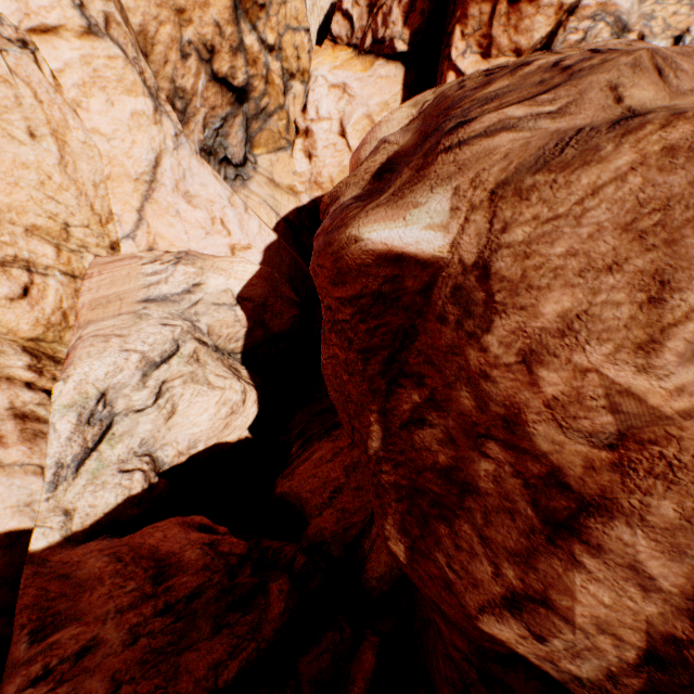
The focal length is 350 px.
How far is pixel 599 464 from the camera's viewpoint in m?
3.52

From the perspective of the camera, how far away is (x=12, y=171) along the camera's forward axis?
1066cm

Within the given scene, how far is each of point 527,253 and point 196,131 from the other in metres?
21.8

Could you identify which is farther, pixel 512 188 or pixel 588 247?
pixel 512 188

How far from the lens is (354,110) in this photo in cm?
2352

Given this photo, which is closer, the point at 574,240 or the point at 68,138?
the point at 574,240

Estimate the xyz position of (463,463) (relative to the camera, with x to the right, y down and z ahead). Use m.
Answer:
(1.64, 1.64, 4.88)

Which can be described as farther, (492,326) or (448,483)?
(448,483)

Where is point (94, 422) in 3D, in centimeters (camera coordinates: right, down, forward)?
(-679, 203, 934)

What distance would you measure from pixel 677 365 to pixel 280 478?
44.7 feet

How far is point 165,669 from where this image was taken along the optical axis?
6258 millimetres

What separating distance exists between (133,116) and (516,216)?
15910 mm

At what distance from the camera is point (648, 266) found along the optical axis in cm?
345

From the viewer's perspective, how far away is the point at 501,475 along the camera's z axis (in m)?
4.43

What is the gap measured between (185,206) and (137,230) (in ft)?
7.58

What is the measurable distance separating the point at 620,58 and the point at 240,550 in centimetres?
1273

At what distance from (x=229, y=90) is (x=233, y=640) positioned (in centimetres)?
2476

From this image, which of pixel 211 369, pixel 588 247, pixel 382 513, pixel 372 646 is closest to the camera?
pixel 588 247

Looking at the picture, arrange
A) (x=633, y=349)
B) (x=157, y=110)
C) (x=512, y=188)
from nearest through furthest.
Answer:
(x=633, y=349) → (x=512, y=188) → (x=157, y=110)

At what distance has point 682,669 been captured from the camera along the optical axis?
3684 mm

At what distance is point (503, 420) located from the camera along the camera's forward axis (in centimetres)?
411

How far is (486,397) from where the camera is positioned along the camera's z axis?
4.21 m

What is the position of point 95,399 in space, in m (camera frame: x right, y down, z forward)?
(-6.67, 1.40, 9.22)
